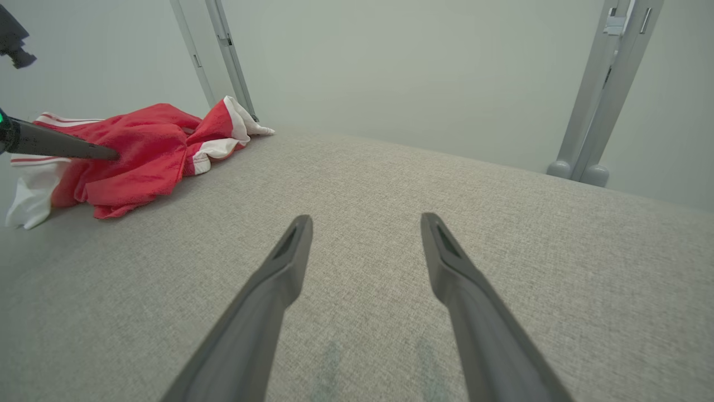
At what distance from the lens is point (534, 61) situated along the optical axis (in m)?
0.461

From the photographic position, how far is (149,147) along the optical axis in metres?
0.288

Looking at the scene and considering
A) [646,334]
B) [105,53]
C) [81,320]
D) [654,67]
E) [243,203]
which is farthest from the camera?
[105,53]

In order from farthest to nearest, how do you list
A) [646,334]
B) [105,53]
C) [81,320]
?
[105,53], [81,320], [646,334]

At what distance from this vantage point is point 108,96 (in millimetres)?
627

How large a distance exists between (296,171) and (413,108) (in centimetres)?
38.8

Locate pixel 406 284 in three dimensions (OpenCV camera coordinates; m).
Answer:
(0.032, 0.053, 0.173)

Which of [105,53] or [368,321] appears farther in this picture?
[105,53]

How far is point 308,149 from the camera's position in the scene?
1.195 feet

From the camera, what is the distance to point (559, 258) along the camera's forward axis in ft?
0.588

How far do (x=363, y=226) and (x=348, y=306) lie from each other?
0.073m

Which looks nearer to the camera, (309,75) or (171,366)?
(171,366)

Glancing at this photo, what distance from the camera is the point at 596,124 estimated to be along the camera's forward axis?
47.9 centimetres

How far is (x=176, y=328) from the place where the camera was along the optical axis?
0.168 m

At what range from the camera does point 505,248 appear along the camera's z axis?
191mm

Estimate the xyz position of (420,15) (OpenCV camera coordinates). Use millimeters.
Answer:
(120, -345, 506)

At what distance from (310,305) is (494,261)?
124mm

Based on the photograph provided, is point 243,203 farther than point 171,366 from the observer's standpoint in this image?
Yes

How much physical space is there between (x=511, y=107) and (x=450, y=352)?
51.4 centimetres

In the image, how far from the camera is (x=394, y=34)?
1.786 ft

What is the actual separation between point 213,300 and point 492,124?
0.559 m

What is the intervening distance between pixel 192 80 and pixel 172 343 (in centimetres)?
83.7

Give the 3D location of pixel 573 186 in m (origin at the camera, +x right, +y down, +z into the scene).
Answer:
(0.202, -0.013, 0.250)
